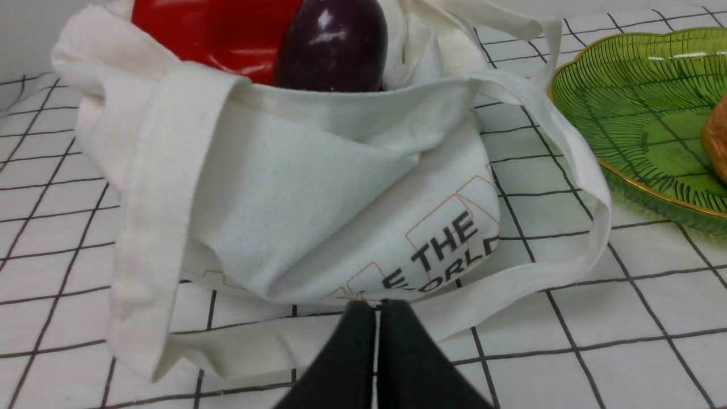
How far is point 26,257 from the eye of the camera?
0.33 meters

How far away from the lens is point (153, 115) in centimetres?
16.6

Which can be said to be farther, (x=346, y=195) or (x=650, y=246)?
(x=650, y=246)

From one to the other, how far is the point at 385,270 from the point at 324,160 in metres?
0.06

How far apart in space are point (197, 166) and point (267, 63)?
0.08m

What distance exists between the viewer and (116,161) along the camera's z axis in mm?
185

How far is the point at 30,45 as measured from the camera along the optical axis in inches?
19.51

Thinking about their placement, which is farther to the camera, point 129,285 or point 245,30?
point 245,30

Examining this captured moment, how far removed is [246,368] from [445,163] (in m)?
0.14

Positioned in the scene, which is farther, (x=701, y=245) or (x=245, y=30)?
(x=701, y=245)

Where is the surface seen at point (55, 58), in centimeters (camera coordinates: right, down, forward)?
(-13.2, -6.5, 21.9)

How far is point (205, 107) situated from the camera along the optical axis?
16.8 cm

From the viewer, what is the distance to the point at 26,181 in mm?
386

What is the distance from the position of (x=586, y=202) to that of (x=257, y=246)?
0.792 feet

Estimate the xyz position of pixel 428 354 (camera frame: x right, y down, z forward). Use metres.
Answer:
(0.011, 0.025, 0.089)

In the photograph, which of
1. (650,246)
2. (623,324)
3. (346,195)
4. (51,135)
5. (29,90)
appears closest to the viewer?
(346,195)

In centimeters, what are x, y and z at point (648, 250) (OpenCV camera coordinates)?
(16.7, 2.3, 30.5)

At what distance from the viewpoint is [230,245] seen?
182 millimetres

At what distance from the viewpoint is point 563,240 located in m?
0.32

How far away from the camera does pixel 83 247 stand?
331 mm

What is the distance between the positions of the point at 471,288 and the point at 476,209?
60 mm

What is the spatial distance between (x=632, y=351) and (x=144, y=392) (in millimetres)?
243

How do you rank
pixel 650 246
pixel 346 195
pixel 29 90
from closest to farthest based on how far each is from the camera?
pixel 346 195 → pixel 650 246 → pixel 29 90
